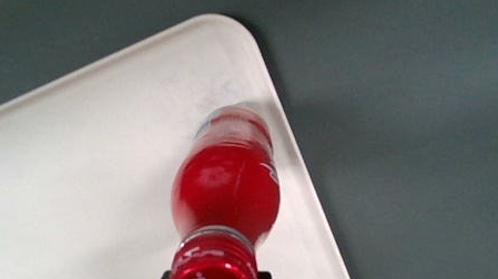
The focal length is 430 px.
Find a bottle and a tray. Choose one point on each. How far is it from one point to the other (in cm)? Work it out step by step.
Bottle: at (225, 188), depth ≈ 17.7 cm
Tray: at (46, 205), depth ≈ 33.3 cm
Gap across the image ≈ 14.8 cm
Depth gap = 33.3 - 17.7 = 15.6 cm
Distance = √(gap across the image² + depth gap²) = √(14.8² + 15.6²) = 21.5 cm
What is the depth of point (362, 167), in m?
0.311
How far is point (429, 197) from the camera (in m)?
0.313
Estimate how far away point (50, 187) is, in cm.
33.0
